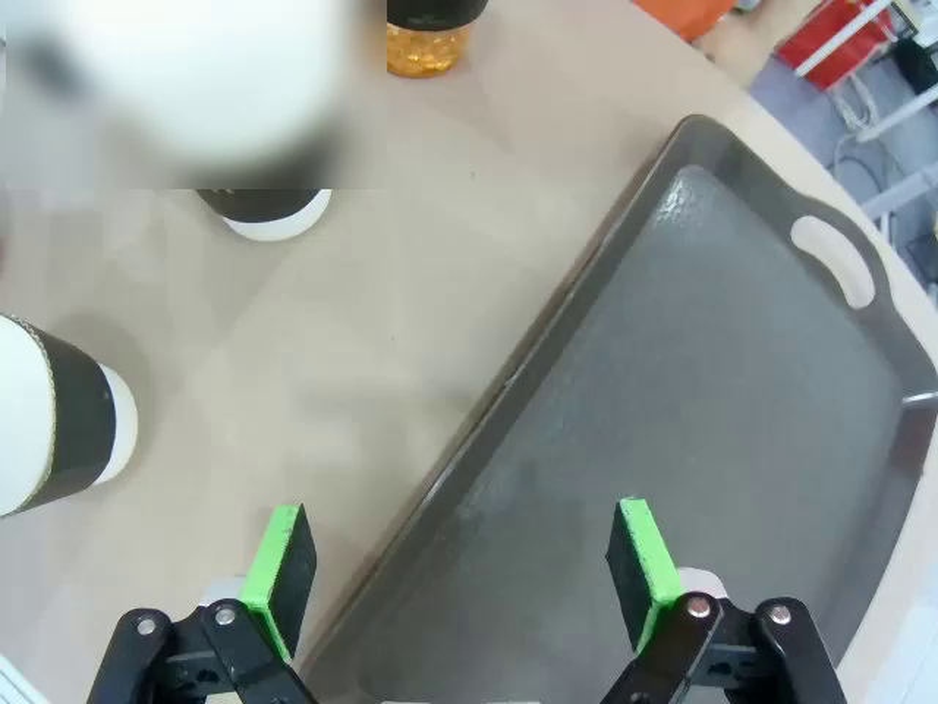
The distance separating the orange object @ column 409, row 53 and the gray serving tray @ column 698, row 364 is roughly 23 cm.
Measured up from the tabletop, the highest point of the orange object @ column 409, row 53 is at 4 cm.
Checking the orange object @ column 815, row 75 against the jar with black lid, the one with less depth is the jar with black lid.
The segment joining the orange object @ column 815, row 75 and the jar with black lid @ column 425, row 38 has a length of 226 cm.
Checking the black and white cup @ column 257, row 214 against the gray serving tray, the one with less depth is the black and white cup.
